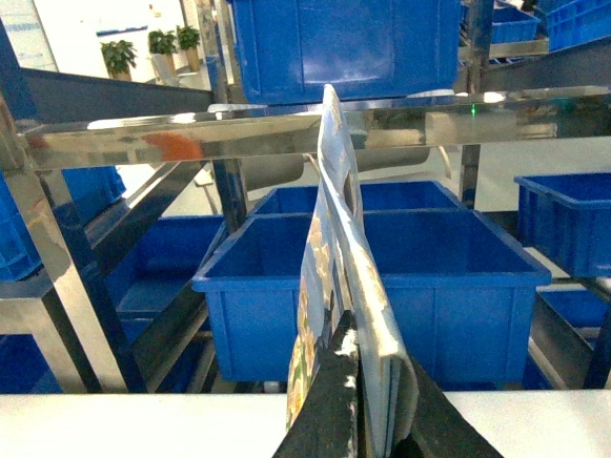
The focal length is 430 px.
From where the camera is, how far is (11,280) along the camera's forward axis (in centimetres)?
58.1

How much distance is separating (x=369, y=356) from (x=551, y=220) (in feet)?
3.39

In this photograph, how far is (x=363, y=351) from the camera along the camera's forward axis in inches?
3.07

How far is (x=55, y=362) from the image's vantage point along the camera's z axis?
22.71 inches

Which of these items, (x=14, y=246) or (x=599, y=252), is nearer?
(x=14, y=246)

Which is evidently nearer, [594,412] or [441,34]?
[594,412]

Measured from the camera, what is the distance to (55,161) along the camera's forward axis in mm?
430

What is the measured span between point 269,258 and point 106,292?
40.4 centimetres

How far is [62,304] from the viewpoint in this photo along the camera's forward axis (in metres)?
0.52

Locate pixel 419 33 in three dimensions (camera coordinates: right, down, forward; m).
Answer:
(0.162, -0.280, 0.599)

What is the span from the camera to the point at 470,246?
32.10 inches

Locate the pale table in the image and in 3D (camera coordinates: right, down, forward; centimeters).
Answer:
(100, 432), at (-24.7, 24.6, 51.8)

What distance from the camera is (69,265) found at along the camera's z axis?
491mm

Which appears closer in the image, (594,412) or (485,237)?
(594,412)

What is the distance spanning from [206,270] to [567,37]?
0.88m

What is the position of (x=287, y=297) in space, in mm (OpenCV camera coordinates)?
(-23, 94, 579)

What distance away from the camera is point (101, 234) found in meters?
0.67

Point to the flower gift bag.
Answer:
(330, 233)

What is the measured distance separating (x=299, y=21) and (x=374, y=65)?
0.415 feet
